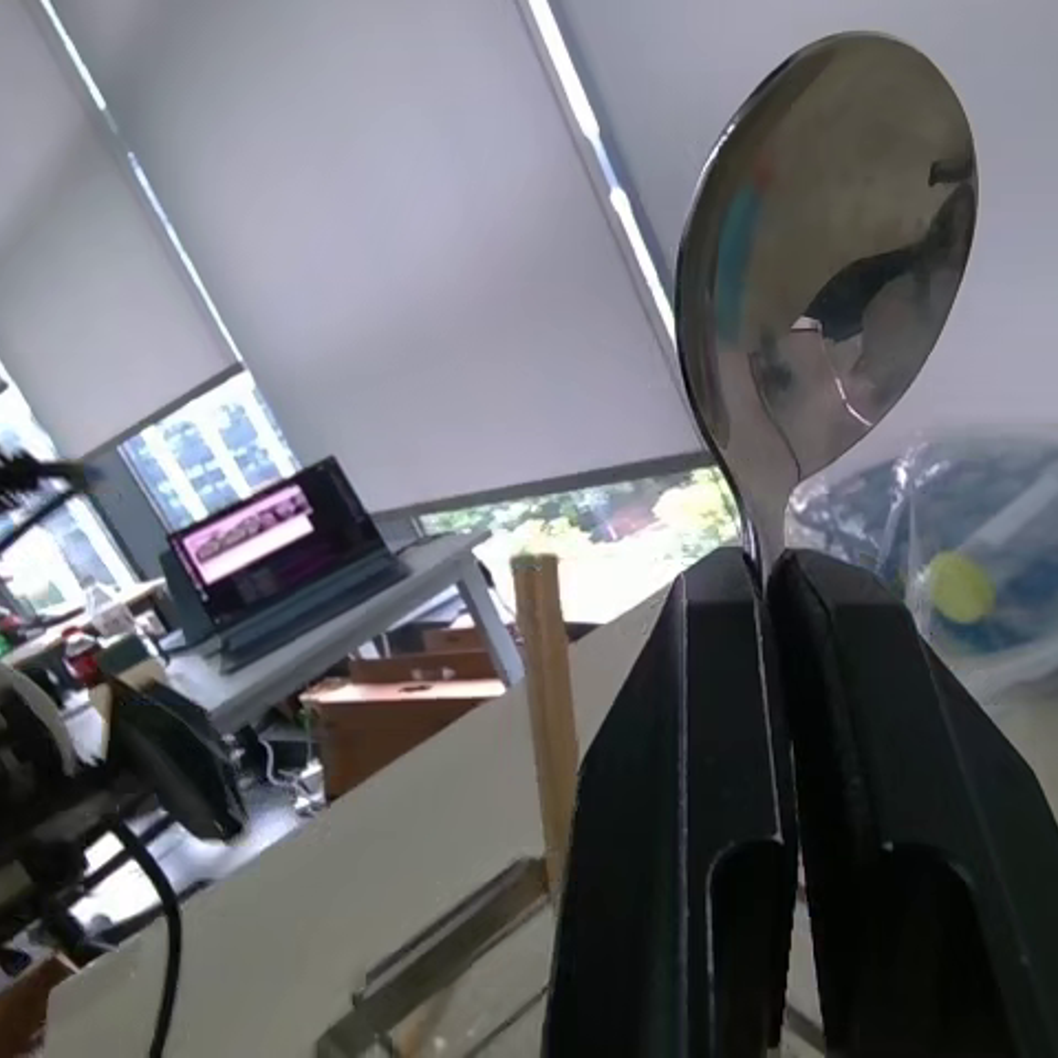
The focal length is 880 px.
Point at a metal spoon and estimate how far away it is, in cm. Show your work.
Pixel: (829, 230)
Edges: (717, 460), (921, 51)
Size in pixels = sqrt((921 - 717)^2 + (460 - 51)^2) = 457 px
Actual size ≈ 5.4 cm
Depth = focal length * actual size / size in pixels = 880 * 5.4 / 457 = 10.4 cm
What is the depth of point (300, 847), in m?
0.639
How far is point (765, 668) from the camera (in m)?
0.072
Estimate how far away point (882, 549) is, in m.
0.554
